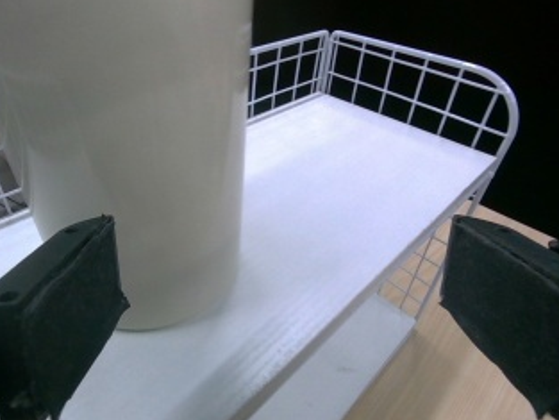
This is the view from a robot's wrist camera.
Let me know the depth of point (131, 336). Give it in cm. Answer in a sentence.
Measured from the camera, point (131, 336) is 16.4 cm away.

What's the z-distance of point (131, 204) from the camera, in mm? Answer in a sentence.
The distance from the camera to point (131, 204) is 133 mm.

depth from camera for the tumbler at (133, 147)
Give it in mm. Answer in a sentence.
The tumbler at (133, 147) is at a depth of 122 mm.

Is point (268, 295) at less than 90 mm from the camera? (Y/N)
N

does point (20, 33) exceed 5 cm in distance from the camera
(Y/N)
Y

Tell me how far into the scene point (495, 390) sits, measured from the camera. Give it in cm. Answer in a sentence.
Point (495, 390) sits 36.3 cm from the camera.

